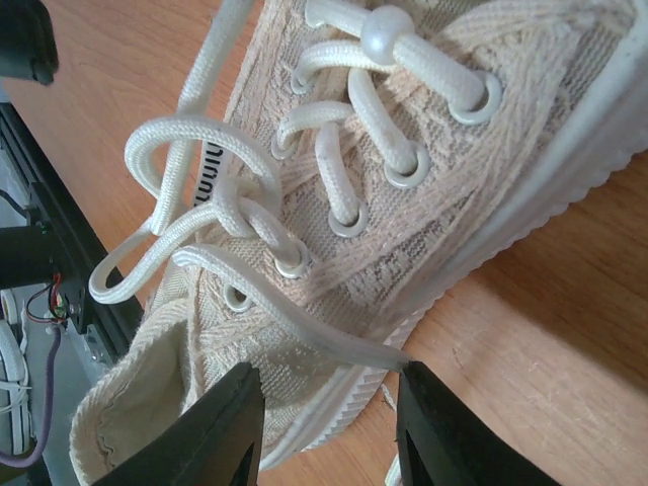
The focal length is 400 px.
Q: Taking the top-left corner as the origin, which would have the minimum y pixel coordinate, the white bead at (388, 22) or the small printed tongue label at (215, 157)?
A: the white bead
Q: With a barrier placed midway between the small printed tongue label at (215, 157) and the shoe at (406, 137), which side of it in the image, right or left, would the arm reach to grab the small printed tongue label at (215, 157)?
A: left
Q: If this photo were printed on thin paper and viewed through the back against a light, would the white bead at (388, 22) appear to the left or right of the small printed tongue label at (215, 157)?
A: left
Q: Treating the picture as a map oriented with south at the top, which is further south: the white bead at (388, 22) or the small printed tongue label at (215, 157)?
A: the white bead
